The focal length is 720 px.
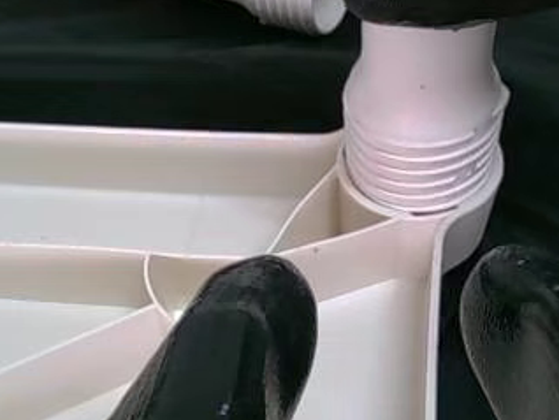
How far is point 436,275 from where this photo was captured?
194mm

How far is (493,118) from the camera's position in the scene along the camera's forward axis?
0.199 meters

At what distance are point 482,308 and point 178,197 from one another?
16.3 cm

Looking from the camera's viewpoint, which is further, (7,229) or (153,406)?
(7,229)

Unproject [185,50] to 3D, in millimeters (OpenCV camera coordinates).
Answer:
(-36, -63, 288)

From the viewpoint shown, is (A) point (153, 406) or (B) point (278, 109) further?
(B) point (278, 109)

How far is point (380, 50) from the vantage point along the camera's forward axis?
191mm

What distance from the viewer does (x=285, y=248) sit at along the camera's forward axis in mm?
211

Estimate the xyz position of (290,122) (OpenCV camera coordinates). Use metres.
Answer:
(0.005, -0.032, 0.259)

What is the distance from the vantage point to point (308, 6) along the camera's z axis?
0.272m

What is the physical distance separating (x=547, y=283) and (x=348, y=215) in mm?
135

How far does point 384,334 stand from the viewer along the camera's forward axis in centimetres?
19.4

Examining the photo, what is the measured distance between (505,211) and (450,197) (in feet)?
0.096

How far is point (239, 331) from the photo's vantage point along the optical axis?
0.244 feet

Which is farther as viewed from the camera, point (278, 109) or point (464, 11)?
point (278, 109)

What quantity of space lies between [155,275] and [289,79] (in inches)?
4.08

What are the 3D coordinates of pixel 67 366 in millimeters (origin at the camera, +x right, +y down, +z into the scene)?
(-55, 41, 190)

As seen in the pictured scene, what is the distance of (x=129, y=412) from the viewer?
0.222 feet

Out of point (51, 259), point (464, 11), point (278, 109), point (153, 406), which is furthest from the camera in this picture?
point (278, 109)

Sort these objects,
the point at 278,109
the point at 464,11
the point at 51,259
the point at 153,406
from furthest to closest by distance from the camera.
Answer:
the point at 278,109
the point at 51,259
the point at 464,11
the point at 153,406

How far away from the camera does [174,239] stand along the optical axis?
8.99 inches

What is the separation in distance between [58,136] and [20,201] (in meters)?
0.029

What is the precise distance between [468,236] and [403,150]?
35mm
